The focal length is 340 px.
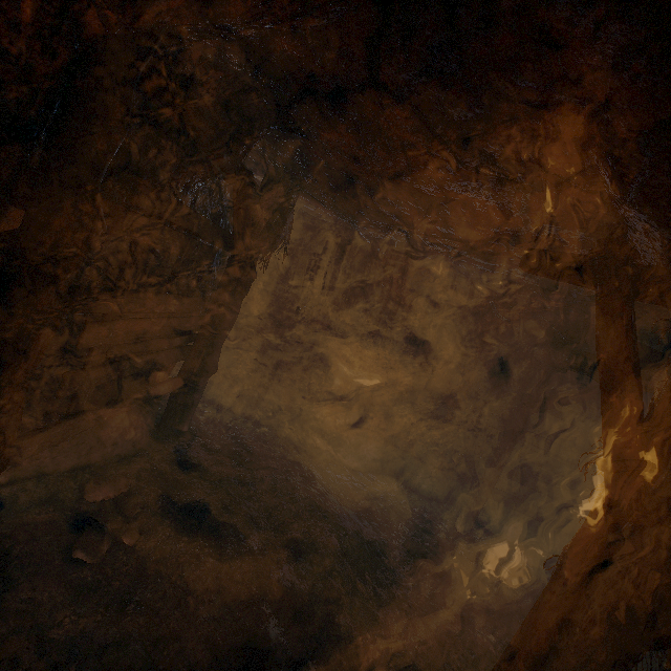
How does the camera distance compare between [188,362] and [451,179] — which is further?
[188,362]

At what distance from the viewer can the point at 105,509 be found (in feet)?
12.1

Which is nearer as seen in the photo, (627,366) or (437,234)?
(627,366)

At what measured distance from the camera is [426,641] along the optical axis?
12.9 feet

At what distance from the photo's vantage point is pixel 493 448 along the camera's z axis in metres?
7.16

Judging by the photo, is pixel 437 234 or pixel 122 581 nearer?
pixel 122 581

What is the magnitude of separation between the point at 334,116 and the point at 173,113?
126 centimetres

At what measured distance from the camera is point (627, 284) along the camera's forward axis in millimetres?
2320

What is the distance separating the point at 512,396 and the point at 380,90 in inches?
237

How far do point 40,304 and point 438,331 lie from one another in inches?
241

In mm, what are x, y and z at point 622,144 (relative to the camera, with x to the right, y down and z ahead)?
(1527, -1019, 1787)

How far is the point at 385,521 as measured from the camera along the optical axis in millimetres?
5961

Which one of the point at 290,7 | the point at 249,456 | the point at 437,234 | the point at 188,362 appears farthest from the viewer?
the point at 249,456

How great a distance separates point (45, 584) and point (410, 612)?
396 centimetres

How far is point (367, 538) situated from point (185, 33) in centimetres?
617

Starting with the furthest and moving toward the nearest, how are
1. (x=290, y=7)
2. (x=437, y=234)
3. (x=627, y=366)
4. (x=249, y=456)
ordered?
(x=249, y=456) > (x=437, y=234) > (x=627, y=366) > (x=290, y=7)

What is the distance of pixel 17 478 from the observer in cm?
352

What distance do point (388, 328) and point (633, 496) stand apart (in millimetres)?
4870

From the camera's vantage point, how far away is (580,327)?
5.39m

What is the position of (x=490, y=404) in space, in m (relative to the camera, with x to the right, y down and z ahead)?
(3.15, 1.40, 6.84)

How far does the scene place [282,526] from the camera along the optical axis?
4.55 meters

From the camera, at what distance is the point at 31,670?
233cm

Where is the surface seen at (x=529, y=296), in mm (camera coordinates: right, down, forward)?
(3025, -612, 5219)
